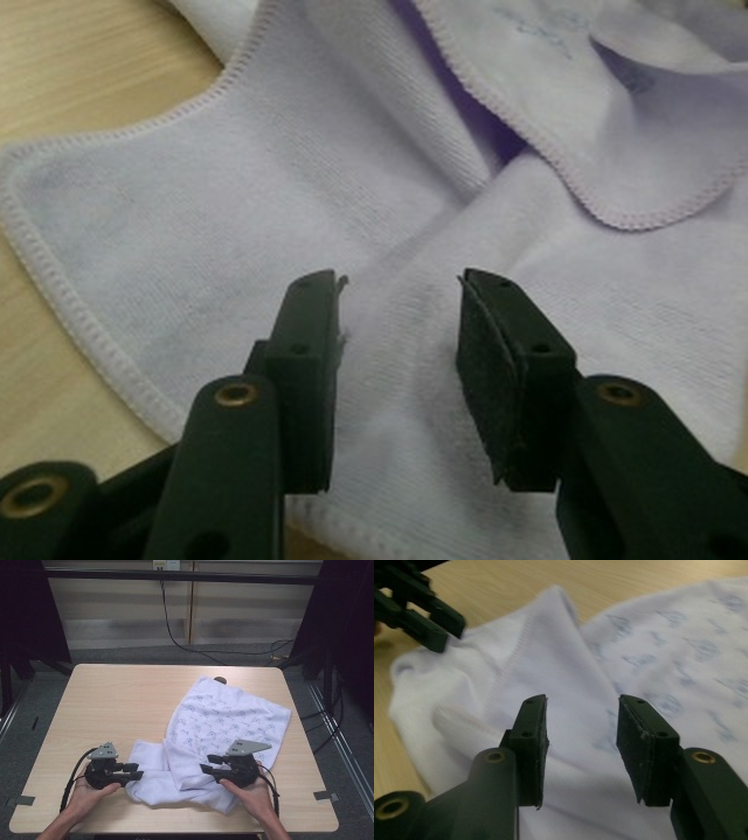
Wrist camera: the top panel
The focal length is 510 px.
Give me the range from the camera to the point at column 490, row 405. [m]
0.089 m.
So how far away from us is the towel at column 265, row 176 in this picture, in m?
0.163 m.
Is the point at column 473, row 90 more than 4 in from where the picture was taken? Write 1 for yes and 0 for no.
1
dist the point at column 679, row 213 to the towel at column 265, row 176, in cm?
14.7 cm.
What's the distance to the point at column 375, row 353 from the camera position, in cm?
11.8 cm.
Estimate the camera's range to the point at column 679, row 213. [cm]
18.7 cm.
